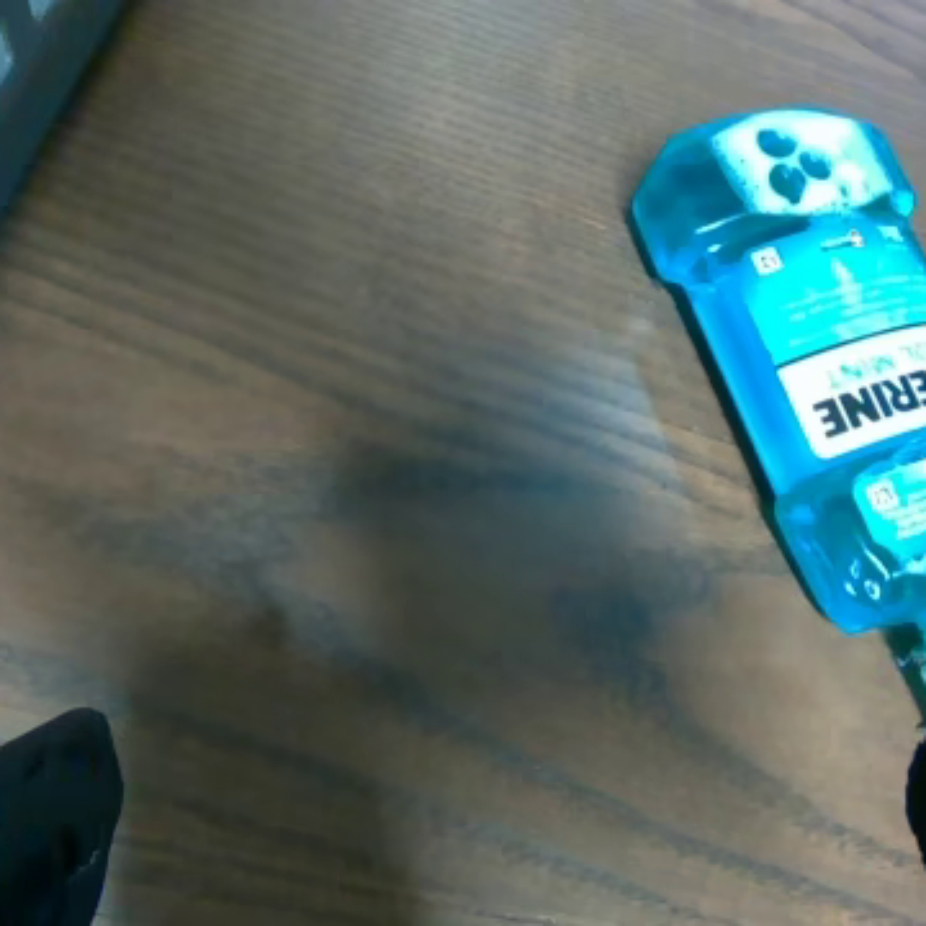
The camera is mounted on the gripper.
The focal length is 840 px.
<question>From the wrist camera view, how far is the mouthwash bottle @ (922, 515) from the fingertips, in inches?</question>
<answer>5.2 inches</answer>
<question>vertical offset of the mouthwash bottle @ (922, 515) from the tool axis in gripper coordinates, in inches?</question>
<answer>down 0.8 inches</answer>
